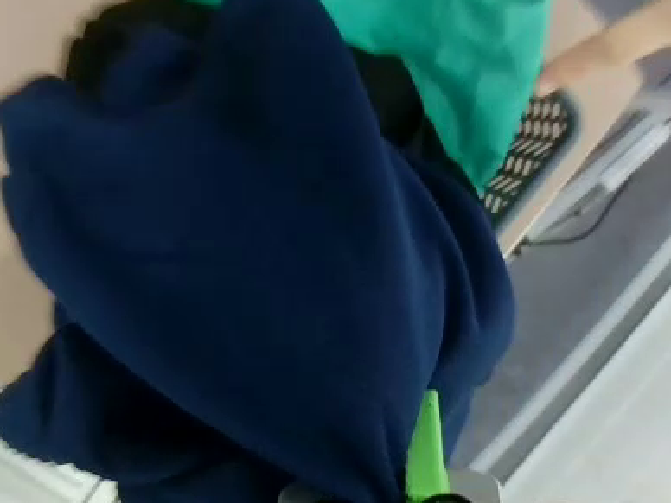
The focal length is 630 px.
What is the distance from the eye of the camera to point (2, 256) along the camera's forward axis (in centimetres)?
46.3

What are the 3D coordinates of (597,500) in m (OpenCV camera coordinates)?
(0.637, 0.609, 1.370)

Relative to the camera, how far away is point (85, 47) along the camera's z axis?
1.085 ft

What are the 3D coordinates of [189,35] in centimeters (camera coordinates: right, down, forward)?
(-7.7, -11.2, 30.8)

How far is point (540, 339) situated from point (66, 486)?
4.373 feet

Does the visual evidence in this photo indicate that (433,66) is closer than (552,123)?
Yes

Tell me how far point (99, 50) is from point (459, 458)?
160.4 cm

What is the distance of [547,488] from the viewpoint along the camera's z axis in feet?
4.975

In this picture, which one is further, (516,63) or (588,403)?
(588,403)

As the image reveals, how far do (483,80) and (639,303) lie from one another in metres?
1.529

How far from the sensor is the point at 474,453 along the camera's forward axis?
169.3cm

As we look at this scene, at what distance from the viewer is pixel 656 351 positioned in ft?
5.027

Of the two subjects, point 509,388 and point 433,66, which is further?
point 509,388

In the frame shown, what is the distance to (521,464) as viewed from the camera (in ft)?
5.408

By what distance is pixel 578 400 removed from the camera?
5.397 feet

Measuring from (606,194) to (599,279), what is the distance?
245mm

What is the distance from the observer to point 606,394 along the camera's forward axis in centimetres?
158.0
